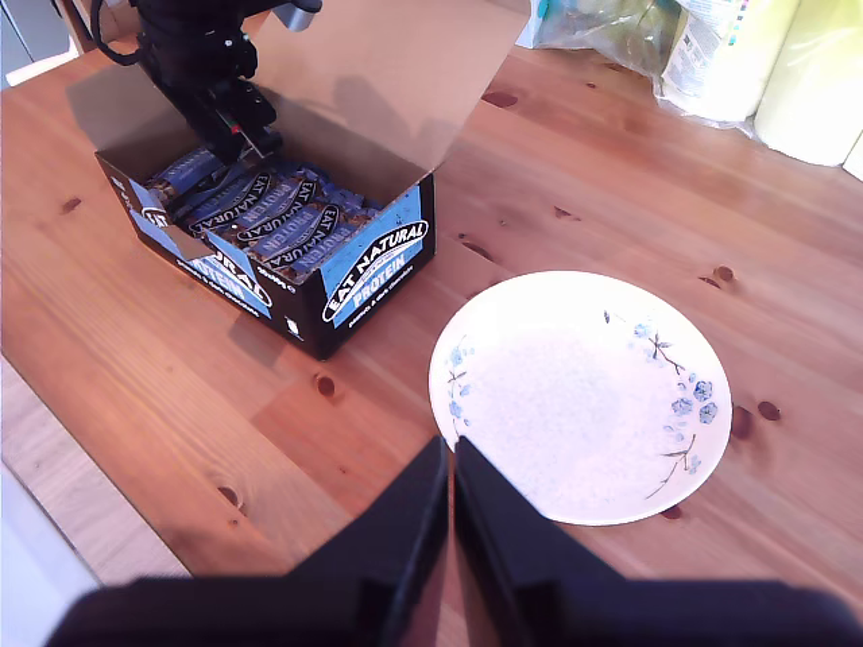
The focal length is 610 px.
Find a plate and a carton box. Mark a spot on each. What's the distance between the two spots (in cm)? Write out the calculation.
Plate: pixel (585, 387), depth ~ 43.2 cm
Carton box: pixel (372, 90), depth ~ 48.6 cm
Offset in the image plane ~ 27.9 cm
Depth offset = 48.6 - 43.2 = 5.4 cm
Distance = sqrt(offset in the image plane**2 + depth offset**2) = sqrt(27.9**2 + 5.4**2) = 28.4 cm
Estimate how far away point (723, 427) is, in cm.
37.8
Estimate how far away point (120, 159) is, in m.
0.50
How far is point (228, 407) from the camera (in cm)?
43.8
